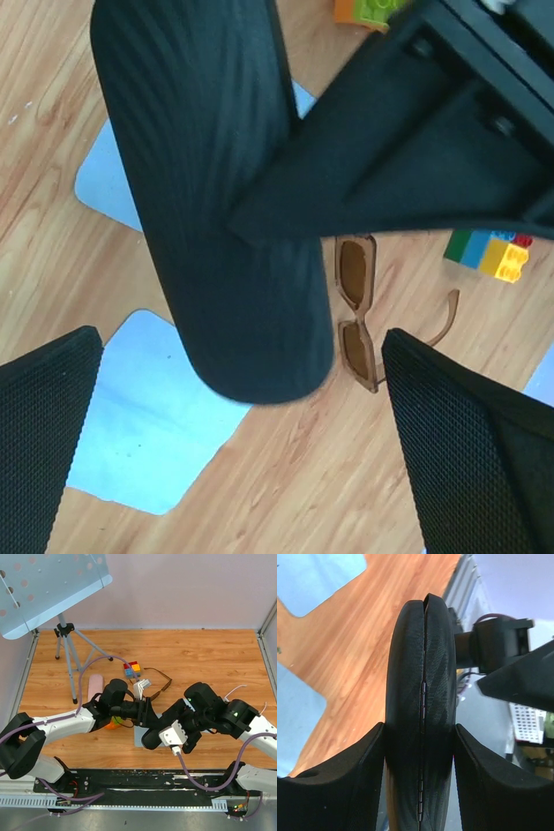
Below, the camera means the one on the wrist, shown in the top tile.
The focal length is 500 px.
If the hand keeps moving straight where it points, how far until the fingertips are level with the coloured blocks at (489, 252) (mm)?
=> 214 millimeters
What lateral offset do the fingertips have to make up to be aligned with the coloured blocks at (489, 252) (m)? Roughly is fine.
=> 0.21 meters right
